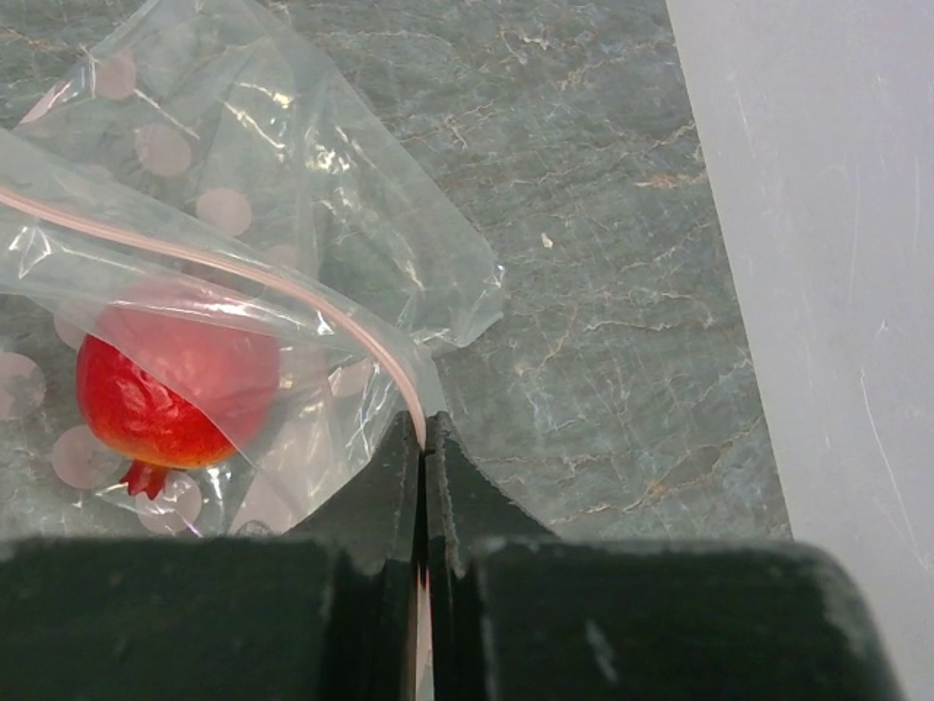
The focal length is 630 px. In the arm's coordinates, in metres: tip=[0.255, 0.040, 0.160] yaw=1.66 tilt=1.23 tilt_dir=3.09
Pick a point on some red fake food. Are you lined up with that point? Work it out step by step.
Red fake food: pixel (161, 422)
Going straight down, the gripper lands at: (304, 488)
Offset right in the image ≈ -0.062 m
Offset up in the image ≈ 0.017 m
Image right, in the arm's axes = (cos(yaw), sin(yaw)) = (cos(1.66), sin(1.66)) = (-0.089, 0.996)
Image up, in the arm's axes = (-sin(yaw), cos(yaw)) = (-0.996, -0.089)
Move = offset right × image right + offset up × image up = -0.062 × (-0.089, 0.996) + 0.017 × (-0.996, -0.089) = (-0.011, -0.063) m
Goal = tip + move = (0.255, 0.040) + (-0.011, -0.063) = (0.244, -0.023) m
Length of the move = √((-0.011)² + (-0.063)²) = 0.064 m
Lined up (within 0.02 m)? 0.064 ≥ 0.02, so no
